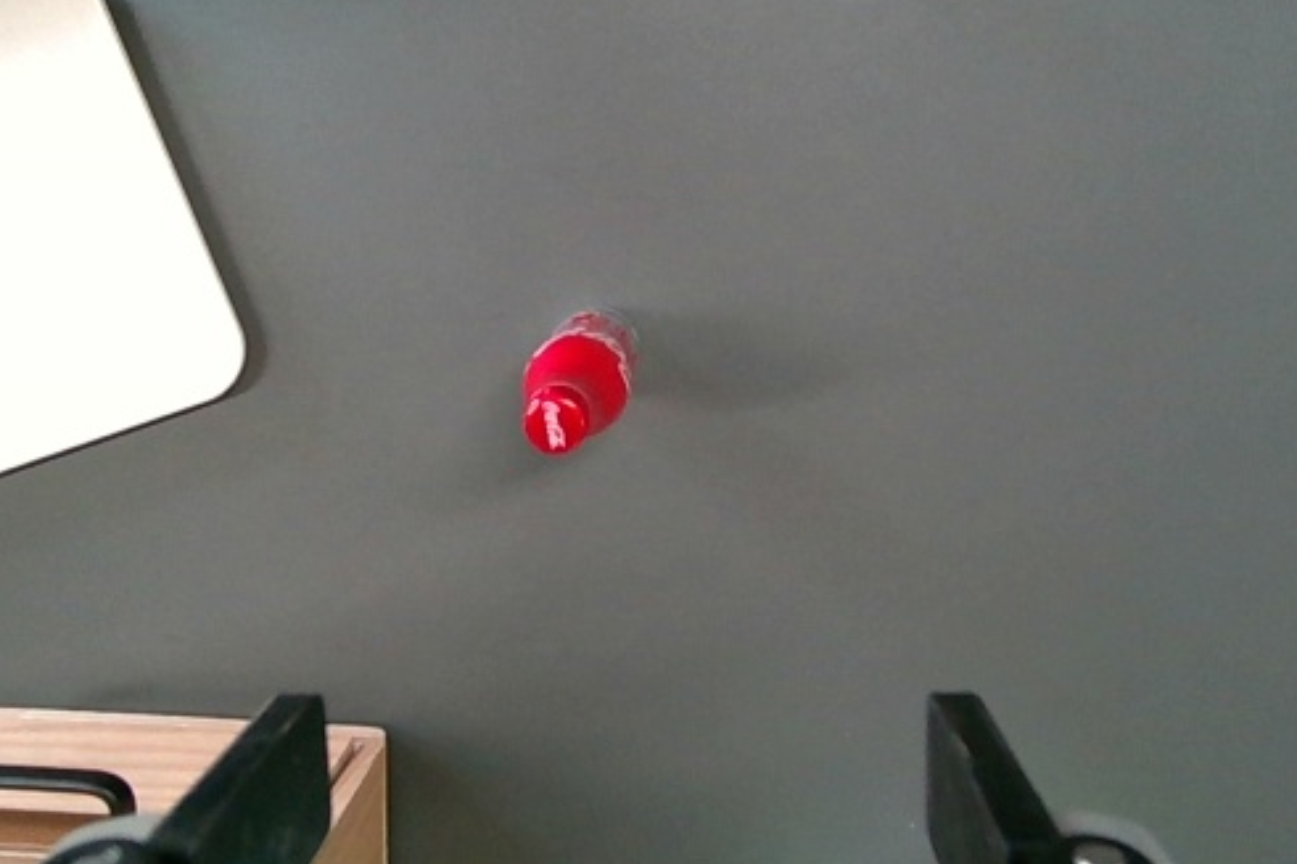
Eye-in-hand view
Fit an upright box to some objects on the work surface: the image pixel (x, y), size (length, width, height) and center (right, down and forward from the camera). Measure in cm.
1. red bottle: [577, 384], [4.5, 4.4, 17.5], [-3.3, -3.2, 52.4] cm

